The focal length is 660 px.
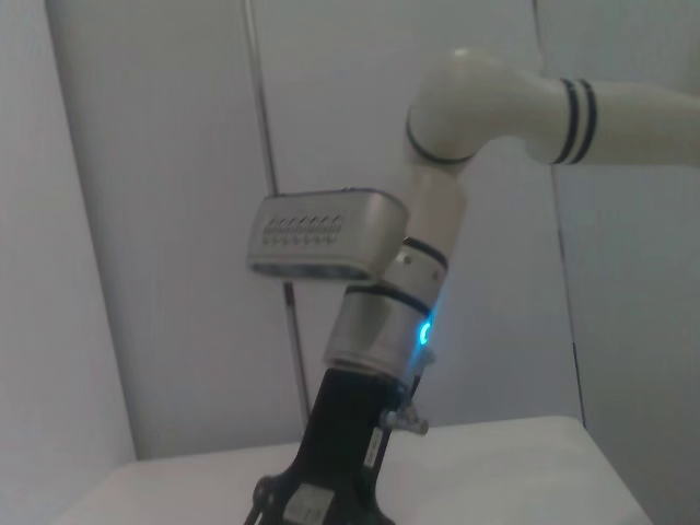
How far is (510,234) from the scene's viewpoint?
0.856 meters

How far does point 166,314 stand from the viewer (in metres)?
0.905

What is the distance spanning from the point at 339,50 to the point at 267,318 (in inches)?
14.05

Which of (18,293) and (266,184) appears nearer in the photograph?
(18,293)

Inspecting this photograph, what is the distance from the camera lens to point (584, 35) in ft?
2.677

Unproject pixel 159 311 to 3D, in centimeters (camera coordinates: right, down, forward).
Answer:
(-24.9, 6.2, 90.6)

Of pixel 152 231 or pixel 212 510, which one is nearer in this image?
pixel 212 510

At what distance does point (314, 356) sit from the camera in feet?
2.911

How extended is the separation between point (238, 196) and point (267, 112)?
0.375 feet

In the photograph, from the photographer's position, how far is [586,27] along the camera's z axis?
0.814 m

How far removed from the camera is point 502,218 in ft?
2.802

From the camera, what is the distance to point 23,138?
78.0 cm

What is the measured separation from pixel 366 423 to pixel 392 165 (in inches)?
18.69

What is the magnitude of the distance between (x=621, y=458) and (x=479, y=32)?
1.905 ft

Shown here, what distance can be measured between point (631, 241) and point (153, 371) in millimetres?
650

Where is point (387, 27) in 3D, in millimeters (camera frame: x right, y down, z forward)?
(56, -295, 830)

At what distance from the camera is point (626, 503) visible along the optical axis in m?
0.605

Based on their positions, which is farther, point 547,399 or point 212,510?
point 547,399

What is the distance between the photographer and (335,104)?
0.844 m

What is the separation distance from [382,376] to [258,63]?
533 millimetres

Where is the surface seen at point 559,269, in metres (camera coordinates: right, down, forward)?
(0.278, 0.005, 0.859)
